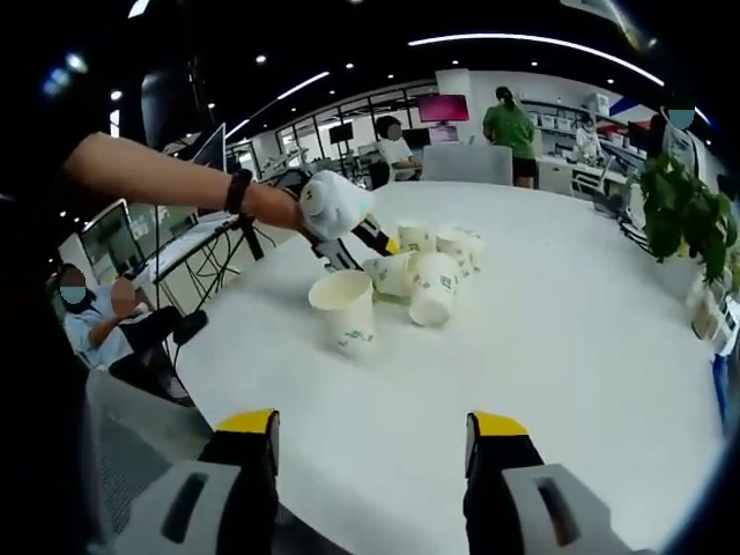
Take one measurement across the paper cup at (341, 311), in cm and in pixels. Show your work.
Physical size ≈ 9.9 cm
Endpoints: (339, 272), (344, 353)
Apparent size = sqrt((344 - 339)^2 + (353 - 272)^2) = 81 px
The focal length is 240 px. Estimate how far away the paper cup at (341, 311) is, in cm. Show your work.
Depth = focal length * physical size / apparent size = 240 * 9.9 / 81 = 29.3 cm
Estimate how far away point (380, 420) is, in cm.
22.3
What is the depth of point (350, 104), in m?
4.111
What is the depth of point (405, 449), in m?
0.193
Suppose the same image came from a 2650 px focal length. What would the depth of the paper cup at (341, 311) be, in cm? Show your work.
Depth = focal length * physical size / apparent size = 2650 * 9.9 / 81 = 323.9 cm
